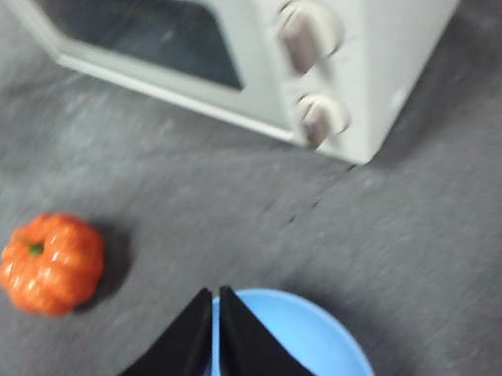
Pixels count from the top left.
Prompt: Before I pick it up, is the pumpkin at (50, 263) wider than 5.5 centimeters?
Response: yes

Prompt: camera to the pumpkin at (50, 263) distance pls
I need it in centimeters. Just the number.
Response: 34.0

